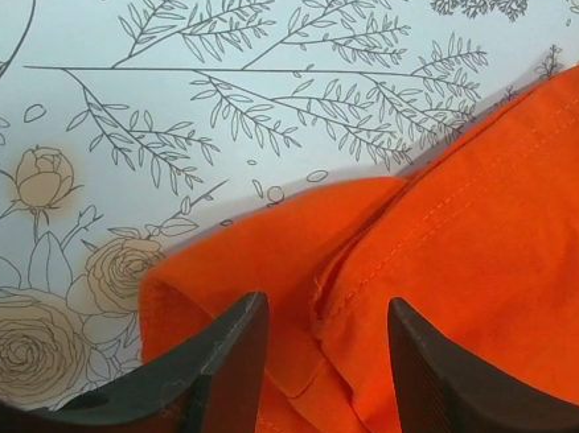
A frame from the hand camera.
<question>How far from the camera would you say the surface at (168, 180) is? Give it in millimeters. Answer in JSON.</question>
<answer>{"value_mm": 175}</answer>
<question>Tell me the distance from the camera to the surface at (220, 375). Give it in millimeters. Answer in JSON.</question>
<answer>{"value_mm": 89}</answer>
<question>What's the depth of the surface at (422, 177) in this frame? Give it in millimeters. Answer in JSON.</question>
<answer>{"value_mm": 181}</answer>
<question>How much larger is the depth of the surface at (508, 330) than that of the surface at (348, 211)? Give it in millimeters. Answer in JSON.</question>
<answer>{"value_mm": 32}</answer>
